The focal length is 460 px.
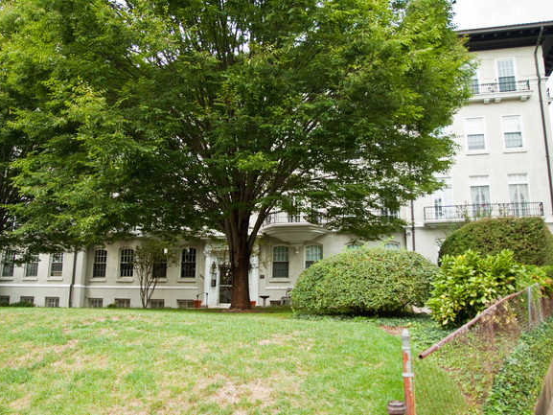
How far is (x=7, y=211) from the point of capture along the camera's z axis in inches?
731

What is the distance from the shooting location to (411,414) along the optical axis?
3.17m

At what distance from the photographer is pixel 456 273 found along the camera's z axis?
8363 mm

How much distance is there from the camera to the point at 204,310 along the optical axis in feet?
53.0

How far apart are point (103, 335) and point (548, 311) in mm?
10100

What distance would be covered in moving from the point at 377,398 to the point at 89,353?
14.1 ft

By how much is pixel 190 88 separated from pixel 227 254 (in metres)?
13.4

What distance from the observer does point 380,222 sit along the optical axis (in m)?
15.4

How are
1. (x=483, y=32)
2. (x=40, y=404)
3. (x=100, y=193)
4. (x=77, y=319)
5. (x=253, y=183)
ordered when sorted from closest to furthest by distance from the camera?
1. (x=40, y=404)
2. (x=77, y=319)
3. (x=100, y=193)
4. (x=253, y=183)
5. (x=483, y=32)

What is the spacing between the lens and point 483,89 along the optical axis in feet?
88.8

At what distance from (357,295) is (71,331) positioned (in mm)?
5735

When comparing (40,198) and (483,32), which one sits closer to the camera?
(40,198)

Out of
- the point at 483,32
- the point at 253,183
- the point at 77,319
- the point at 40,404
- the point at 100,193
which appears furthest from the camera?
the point at 483,32

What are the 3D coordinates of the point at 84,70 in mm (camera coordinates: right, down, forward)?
(-4977, -3558, 11775)

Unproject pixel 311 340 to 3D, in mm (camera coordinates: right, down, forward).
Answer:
(558, 2100, 7229)

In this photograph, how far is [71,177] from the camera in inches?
496

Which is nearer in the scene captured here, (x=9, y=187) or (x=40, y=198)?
(x=40, y=198)

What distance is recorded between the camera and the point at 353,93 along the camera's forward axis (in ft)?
36.8

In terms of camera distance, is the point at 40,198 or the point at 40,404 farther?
the point at 40,198

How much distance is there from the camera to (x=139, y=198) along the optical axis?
13.0 metres

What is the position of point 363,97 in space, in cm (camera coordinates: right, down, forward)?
(218, -276, 1153)

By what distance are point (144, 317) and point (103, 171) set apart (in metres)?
4.34

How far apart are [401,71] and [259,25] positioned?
389cm
